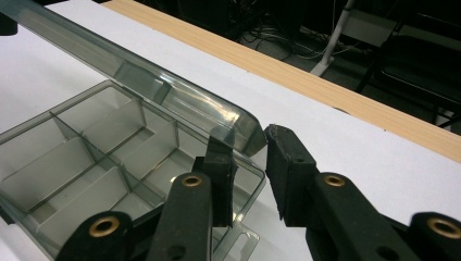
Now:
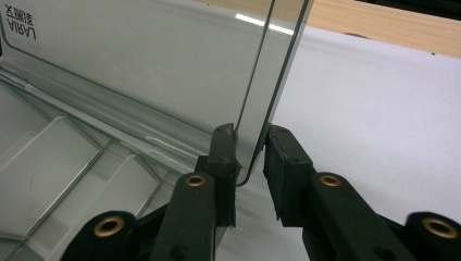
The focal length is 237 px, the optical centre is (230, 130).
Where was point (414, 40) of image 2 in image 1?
[378, 121]
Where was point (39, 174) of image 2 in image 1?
[154, 151]
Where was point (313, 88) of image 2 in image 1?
[311, 137]
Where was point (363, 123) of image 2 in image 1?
[338, 162]
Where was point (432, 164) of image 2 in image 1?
[375, 192]
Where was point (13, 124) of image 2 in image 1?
[132, 121]
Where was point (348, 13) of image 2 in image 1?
[338, 95]
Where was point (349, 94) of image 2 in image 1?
[332, 144]
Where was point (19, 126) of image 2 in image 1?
[133, 123]
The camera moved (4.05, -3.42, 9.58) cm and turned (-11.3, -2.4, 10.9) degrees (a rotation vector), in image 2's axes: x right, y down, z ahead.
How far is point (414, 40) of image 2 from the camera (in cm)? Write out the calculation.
In image 1: (378, 121)
Lens distortion: small
Without the rotation = (378, 121) rotated by (11.3, 2.4, -10.9) degrees = (389, 41)
Disparity in x = 389 - 414 = -25 px
Pixels from centre = 389 - 230 = 159 px
Depth = (focal length * move right - pixels from centre * move ahead) / disparity = (237 * 4.05 - 159 * 9.58) / (-25) = (959.85 - 1523.22) / (-25) = -563.37 / (-25) = 22.5 cm
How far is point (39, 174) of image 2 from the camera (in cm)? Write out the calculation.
In image 1: (154, 151)
Lens distortion: small
Without the rotation = (154, 151) rotated by (11.3, 2.4, -10.9) degrees = (166, 117)
Disparity in x = 166 - 39 = 127 px
Pixels from centre = 166 - 230 = -64 px
Depth = (focal length * move right - pixels from centre * move ahead) / disparity = (237 * 4.05 - (-64) * 9.58) / 127 = (959.85 - (-613.12)) / 127 = 1572.97 / 127 = 12.4 cm
